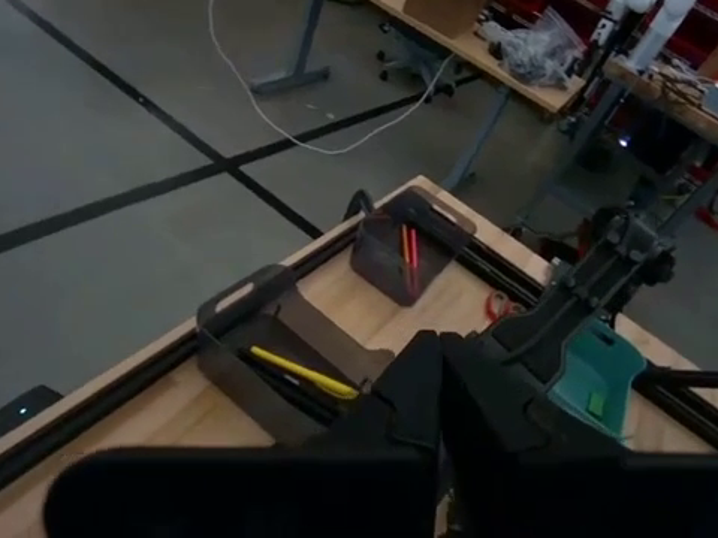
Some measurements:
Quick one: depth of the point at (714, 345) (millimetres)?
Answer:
2525 millimetres
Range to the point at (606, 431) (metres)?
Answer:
0.633 metres
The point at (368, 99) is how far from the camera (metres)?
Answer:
3.182 metres
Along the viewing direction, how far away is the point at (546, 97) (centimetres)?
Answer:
209.8 centimetres
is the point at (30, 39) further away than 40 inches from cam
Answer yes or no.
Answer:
Yes
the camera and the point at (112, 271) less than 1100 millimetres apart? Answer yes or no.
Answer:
No
